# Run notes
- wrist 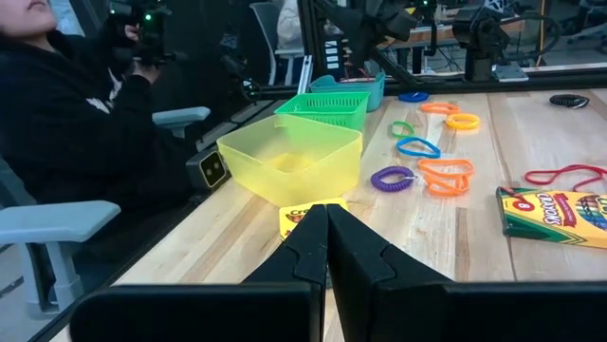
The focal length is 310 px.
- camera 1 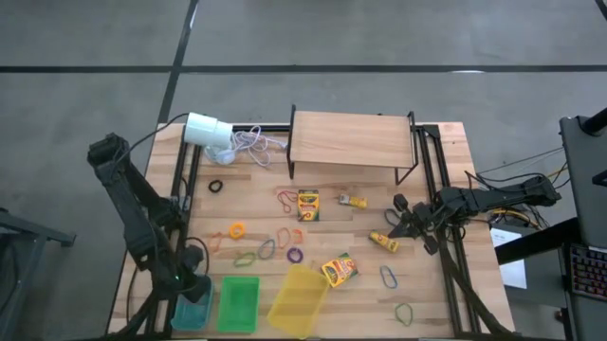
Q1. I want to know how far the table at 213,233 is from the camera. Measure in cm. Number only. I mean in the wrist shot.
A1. 36.5

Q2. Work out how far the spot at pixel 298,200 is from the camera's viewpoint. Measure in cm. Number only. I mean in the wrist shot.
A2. 36.3

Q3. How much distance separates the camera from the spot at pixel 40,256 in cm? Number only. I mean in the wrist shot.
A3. 44.4

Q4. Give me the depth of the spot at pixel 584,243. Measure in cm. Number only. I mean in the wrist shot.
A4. 26.4

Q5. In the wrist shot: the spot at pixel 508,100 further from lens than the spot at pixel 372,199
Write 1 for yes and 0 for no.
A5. 1

